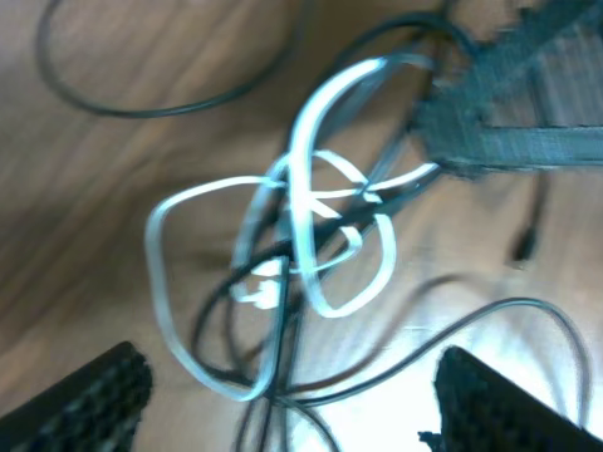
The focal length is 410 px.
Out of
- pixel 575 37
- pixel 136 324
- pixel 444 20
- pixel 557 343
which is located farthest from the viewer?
pixel 444 20

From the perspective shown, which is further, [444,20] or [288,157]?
[444,20]

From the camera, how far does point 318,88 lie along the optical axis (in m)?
0.288

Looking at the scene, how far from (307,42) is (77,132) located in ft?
0.558

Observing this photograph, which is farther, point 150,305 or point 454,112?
point 150,305

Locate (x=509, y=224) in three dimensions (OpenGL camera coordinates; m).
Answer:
(0.145, 0.001, -0.287)

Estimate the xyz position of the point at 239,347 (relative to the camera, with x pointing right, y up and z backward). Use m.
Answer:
(-0.038, -0.074, -0.250)

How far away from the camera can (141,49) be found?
0.913ft

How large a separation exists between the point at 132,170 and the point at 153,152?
1.8 centimetres

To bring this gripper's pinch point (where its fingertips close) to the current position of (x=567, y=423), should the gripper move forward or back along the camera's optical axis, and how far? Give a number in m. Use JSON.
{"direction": "back", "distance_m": 0.032}

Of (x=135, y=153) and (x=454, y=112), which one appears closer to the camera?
(x=454, y=112)

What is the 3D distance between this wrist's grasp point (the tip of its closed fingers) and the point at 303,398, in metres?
0.170

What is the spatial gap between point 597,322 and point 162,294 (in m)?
0.292

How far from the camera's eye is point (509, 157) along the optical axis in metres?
0.108

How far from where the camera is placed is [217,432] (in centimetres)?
23.9

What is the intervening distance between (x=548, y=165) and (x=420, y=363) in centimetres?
18.8

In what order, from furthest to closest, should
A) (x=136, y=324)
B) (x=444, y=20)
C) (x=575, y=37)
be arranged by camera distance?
(x=444, y=20)
(x=136, y=324)
(x=575, y=37)

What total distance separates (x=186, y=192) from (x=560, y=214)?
262 millimetres

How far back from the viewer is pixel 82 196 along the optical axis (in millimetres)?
255

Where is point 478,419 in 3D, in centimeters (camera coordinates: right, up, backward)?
(3.5, -3.8, -8.0)

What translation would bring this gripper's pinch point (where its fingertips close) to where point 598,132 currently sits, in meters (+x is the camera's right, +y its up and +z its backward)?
(0.075, 0.057, -0.005)

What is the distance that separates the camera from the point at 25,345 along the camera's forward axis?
0.236 m

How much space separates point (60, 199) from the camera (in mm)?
254

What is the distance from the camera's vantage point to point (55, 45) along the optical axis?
0.893ft

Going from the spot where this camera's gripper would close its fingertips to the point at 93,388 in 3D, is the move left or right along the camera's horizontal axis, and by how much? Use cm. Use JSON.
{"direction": "left", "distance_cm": 3.5}

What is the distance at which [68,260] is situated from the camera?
247mm

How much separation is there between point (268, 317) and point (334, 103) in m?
0.153
